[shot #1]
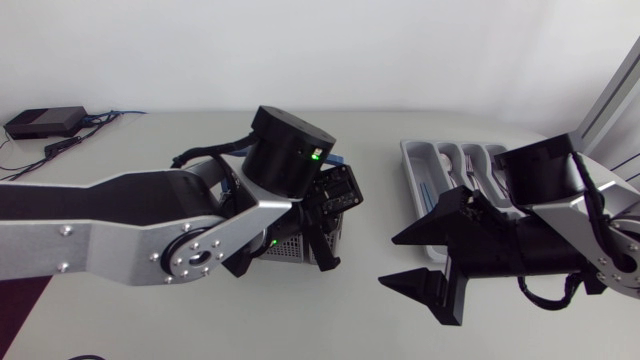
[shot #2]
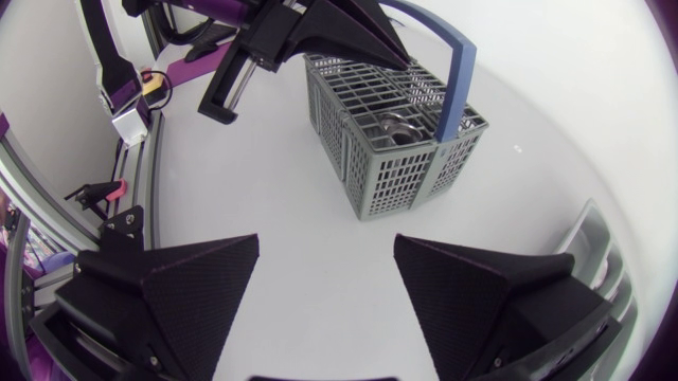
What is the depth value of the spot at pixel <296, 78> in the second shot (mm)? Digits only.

497

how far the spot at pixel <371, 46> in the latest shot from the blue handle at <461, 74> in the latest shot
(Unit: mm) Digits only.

76

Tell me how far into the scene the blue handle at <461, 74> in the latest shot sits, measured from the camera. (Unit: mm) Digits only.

145

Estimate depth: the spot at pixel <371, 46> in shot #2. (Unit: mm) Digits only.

122

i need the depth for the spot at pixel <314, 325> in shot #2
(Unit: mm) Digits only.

207

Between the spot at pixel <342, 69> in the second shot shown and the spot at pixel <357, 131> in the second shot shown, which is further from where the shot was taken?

spot at pixel <342, 69> in the second shot shown

